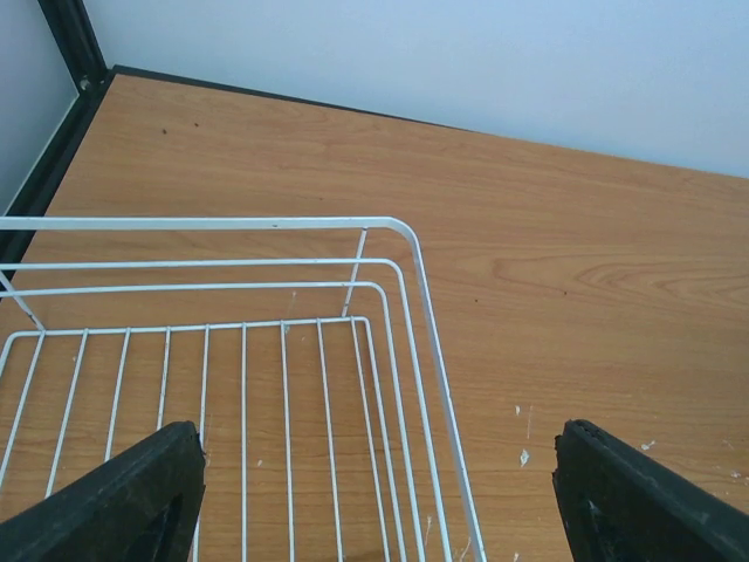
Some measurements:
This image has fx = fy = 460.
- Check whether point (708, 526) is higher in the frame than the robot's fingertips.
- No.
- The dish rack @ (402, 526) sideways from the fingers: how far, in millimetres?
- About 19mm to the right, I think.
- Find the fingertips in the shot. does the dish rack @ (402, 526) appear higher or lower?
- The dish rack @ (402, 526) is lower in the shot.
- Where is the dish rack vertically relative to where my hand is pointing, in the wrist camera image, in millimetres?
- Target offset 224mm down.
